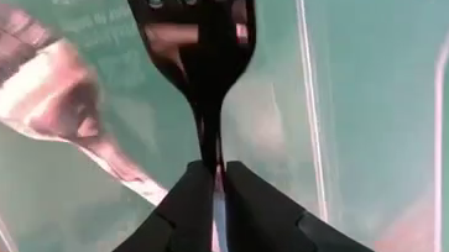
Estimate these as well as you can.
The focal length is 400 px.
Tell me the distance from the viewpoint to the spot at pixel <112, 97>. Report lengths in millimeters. Roughly 146 millimeters from the viewpoint.
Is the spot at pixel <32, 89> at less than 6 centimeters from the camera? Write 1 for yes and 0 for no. 0
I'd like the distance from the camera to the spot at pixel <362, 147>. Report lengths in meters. Estimated at 0.178 meters.
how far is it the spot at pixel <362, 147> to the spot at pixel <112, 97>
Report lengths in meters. About 0.107 meters apart.
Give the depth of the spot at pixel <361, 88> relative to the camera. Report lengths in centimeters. Estimated at 17.1 centimeters.
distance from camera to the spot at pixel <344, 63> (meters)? It's roughly 0.167 meters from the lens.
